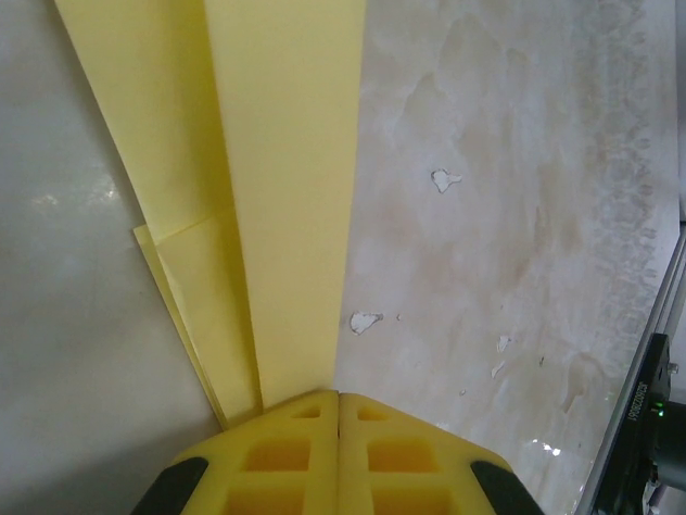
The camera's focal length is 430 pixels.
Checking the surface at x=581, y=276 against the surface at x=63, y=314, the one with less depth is the surface at x=63, y=314.
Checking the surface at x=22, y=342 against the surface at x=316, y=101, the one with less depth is the surface at x=22, y=342.
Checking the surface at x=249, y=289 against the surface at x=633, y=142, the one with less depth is the surface at x=249, y=289.
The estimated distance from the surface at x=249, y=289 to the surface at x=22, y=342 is 33 millimetres.
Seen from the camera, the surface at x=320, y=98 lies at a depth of 77 millimetres.
